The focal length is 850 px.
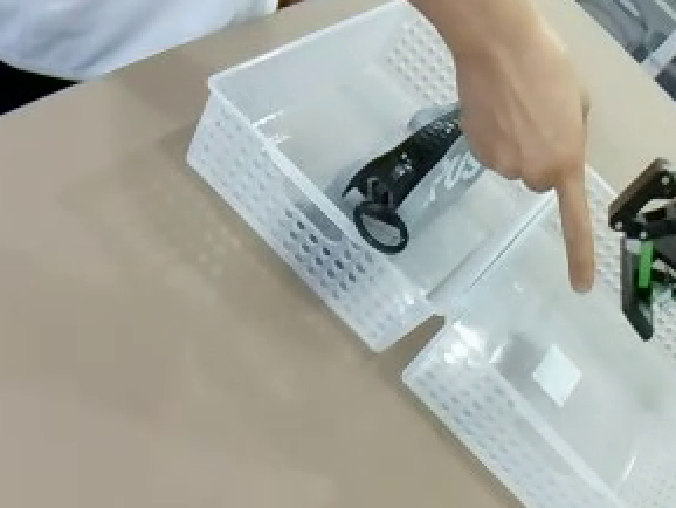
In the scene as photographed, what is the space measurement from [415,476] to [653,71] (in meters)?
2.23

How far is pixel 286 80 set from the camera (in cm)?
63.1

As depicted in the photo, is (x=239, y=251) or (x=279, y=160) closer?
(x=279, y=160)

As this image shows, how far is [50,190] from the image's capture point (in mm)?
517

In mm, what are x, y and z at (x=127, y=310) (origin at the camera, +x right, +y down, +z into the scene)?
(-126, 32, 496)

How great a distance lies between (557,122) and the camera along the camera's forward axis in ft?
1.56

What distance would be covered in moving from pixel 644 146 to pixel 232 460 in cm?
71.8

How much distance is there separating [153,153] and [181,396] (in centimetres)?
18.5

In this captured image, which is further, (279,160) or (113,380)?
(279,160)

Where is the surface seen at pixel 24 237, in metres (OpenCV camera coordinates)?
(-0.189, -0.012, 0.489)

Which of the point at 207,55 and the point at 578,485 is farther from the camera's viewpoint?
the point at 207,55

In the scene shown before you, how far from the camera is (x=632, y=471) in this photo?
62.3 cm

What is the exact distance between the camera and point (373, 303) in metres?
0.55

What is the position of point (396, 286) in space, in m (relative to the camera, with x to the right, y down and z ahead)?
(0.036, 0.020, 0.526)

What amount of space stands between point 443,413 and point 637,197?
20.3 cm

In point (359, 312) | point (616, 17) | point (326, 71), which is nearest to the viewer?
point (359, 312)

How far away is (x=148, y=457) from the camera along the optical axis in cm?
44.6

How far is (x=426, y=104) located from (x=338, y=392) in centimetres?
33.7

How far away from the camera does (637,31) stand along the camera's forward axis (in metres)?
3.57

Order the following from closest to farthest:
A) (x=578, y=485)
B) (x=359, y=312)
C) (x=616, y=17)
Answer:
(x=578, y=485)
(x=359, y=312)
(x=616, y=17)

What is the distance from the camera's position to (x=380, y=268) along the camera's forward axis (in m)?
0.52

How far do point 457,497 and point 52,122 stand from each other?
36.9cm

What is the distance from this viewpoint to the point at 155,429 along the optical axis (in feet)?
1.51
